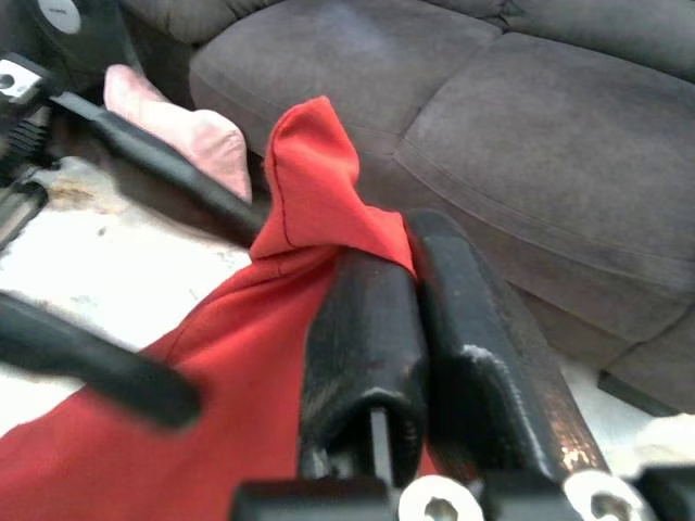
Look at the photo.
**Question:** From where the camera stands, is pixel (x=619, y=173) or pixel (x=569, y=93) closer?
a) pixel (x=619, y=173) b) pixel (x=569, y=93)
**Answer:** a

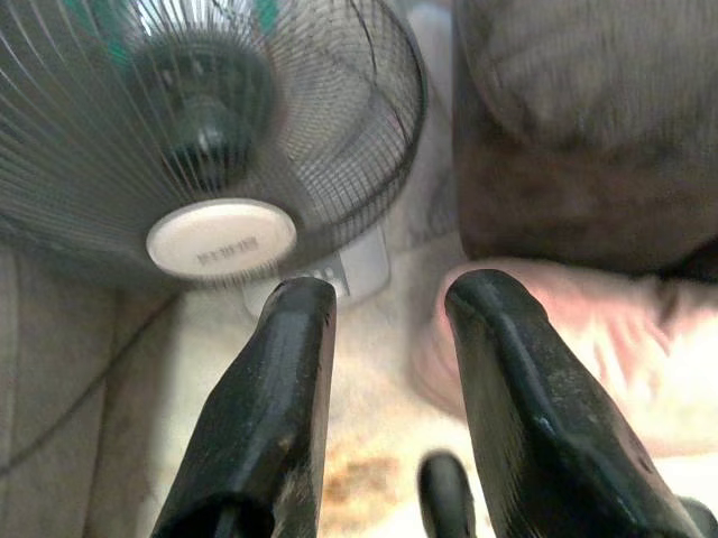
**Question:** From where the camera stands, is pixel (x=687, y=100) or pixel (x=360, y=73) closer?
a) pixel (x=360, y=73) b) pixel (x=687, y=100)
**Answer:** b

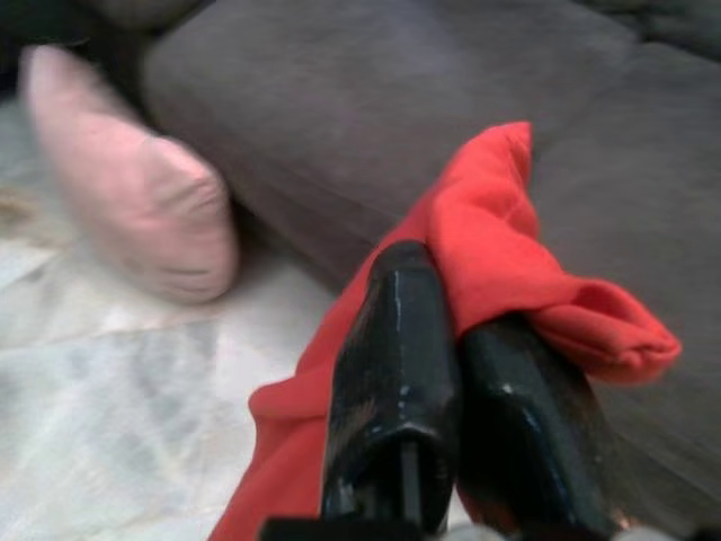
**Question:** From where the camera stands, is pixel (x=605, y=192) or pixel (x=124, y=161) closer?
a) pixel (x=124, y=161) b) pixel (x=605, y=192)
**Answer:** b

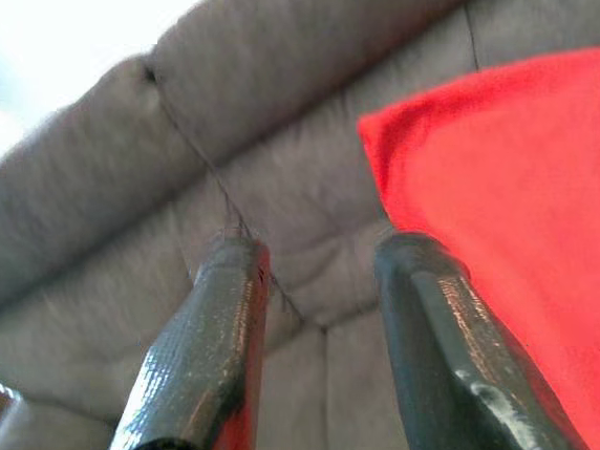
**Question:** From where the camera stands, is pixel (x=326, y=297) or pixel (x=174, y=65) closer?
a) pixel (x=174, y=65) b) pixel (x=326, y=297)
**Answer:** a

